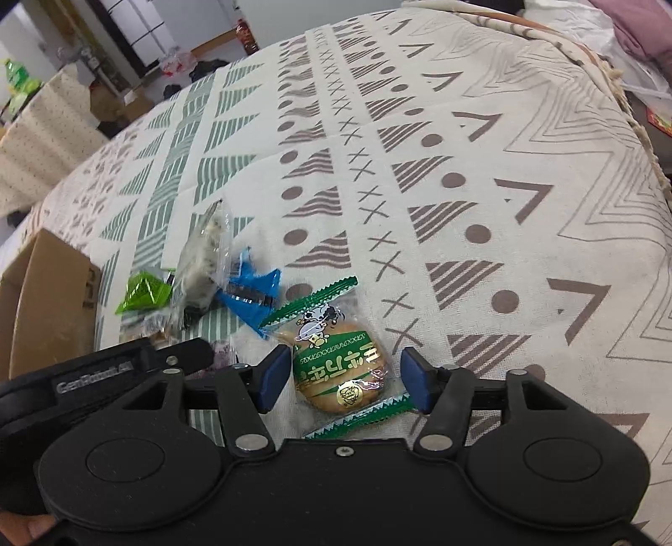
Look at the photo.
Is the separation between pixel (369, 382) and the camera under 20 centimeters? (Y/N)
Y
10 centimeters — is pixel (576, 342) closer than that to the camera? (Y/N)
N
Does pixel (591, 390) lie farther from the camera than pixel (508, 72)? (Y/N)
N
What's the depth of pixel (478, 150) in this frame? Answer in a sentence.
Relative to the camera, pixel (478, 150) sits at a depth of 20.7 centimeters.
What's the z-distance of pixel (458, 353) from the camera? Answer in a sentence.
The range from the camera to pixel (458, 353) is 15.4 centimeters.
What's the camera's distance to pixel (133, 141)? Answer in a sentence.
Pixel (133, 141) appears at a camera distance of 43.3 centimeters.
